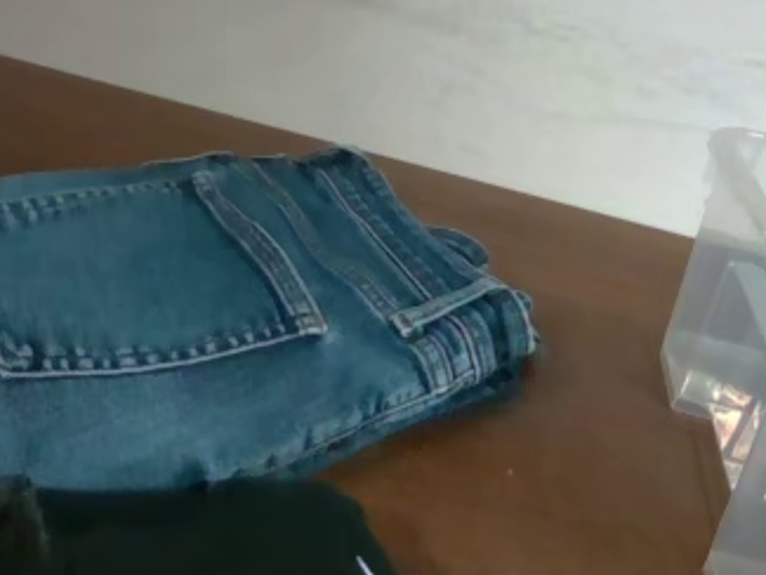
The jeans located at (168, 324): left or right of the hand? left
Along the approach vector, what's the offset from the TCP to the jeans located at (168, 324), in inches? 7.6
